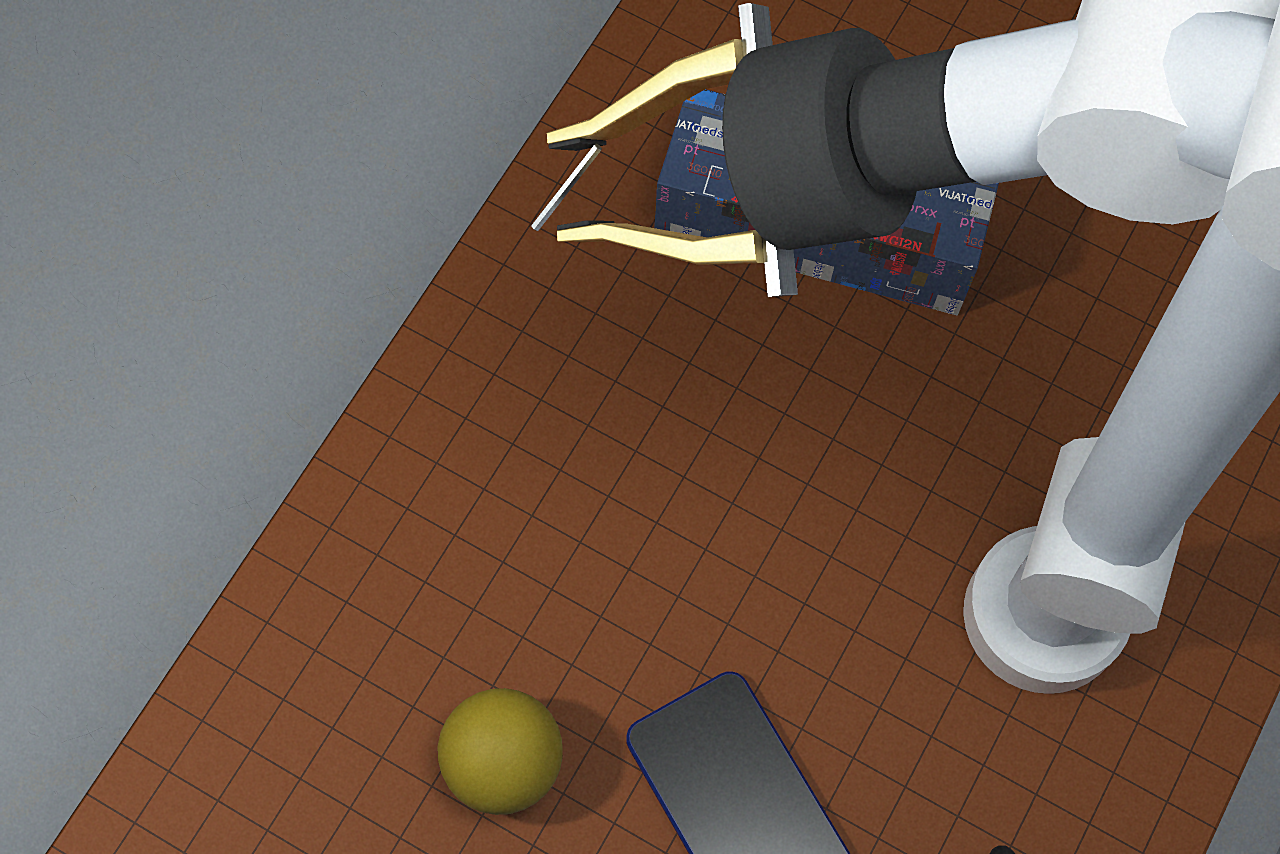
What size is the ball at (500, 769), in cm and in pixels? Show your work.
Physical span ≈ 6.5 cm
Edge pixels: (500, 688), (500, 814)
Span in pixels = 814 − 688 = 126 px
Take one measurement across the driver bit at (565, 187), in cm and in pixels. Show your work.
Physical span ≈ 4.7 cm
Edge pixels: (534, 229), (599, 145)
Span in pixels = √((599 − 534)² + (229 − 145)²) = 106 px
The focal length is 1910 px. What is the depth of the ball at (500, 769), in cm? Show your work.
Depth = focal length × physical span / span in pixels = 1910 × 6.5 / 126 = 98.5 cm
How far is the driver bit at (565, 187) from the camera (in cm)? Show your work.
Depth = focal length × physical span / span in pixels = 1910 × 4.7 / 106 = 84.7 cm
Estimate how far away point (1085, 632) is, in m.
1.02
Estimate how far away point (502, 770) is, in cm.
98.6
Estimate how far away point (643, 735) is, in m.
1.05
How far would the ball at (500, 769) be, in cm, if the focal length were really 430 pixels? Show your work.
Depth = focal length × physical span / span in pixels = 430 × 6.5 / 126 = 22.2 cm
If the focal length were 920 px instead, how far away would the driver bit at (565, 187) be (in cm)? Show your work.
Depth = focal length × physical span / span in pixels = 920 × 4.7 / 106 = 40.8 cm
